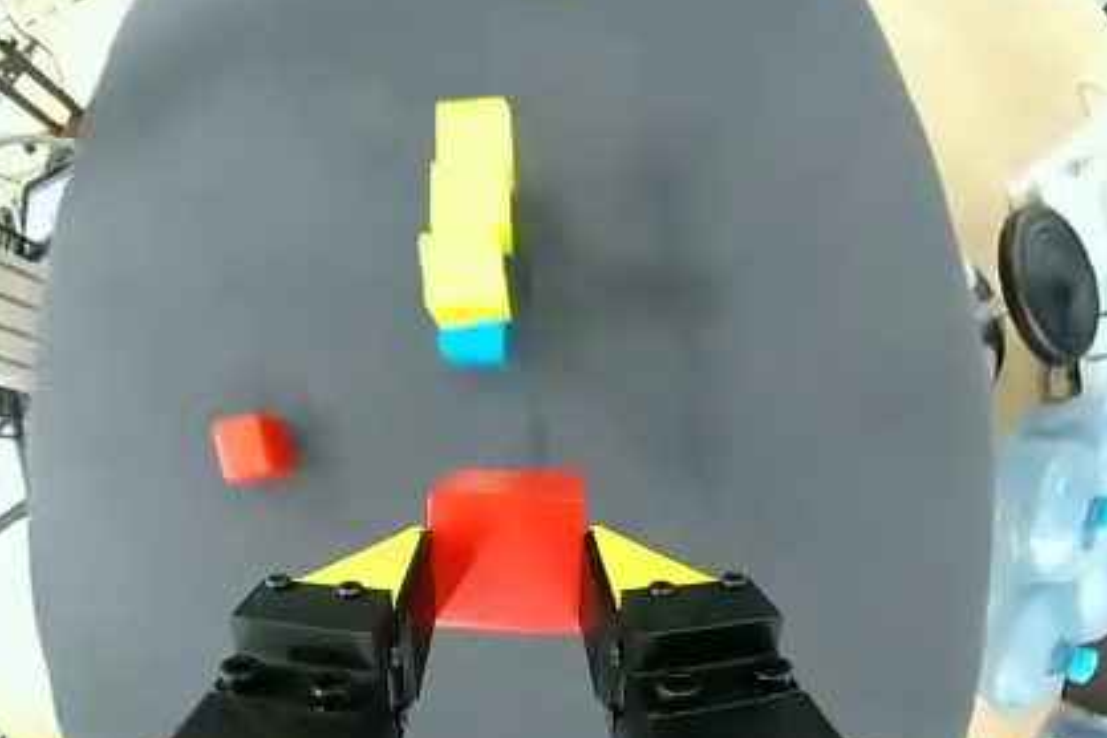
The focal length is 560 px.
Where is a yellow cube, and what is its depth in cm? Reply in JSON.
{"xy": [465, 290], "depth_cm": 21.1}
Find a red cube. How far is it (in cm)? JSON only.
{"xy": [253, 442], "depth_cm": 26.0}
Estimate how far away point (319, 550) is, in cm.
27.6
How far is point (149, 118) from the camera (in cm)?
34.9
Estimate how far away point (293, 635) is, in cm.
6.3
